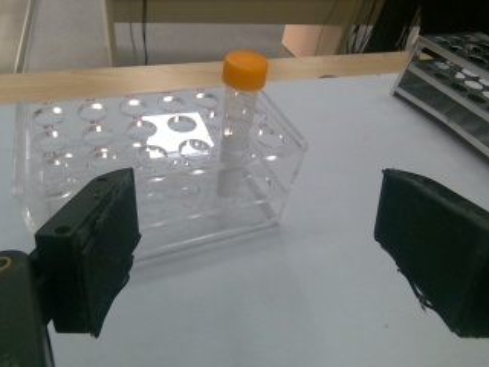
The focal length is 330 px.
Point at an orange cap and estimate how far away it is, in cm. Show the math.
Location: (246, 63)
Edge pixels: (223, 67), (267, 73)
Size in pixels = √((267 − 223)² + (73 − 67)²) = 44 px
Physical size ≈ 2.1 cm
Distance from the camera = focal length × physical size ÷ size in pixels = 330 × 2.1 ÷ 44 = 15.8 cm
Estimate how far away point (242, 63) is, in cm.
15.2
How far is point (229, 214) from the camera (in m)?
0.227
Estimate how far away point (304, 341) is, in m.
0.187
